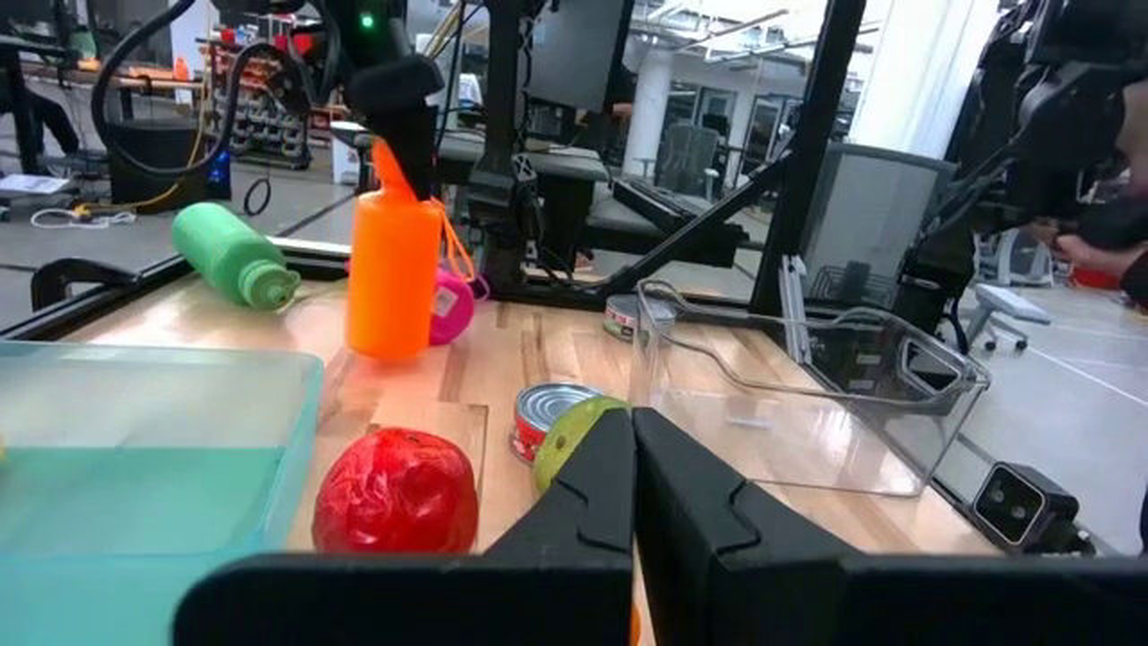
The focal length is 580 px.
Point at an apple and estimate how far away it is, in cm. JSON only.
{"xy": [399, 488], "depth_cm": 27.3}
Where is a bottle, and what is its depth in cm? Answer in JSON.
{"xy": [397, 252], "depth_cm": 47.8}
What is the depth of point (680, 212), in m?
1.146
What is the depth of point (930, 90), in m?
3.376
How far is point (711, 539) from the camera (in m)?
0.062
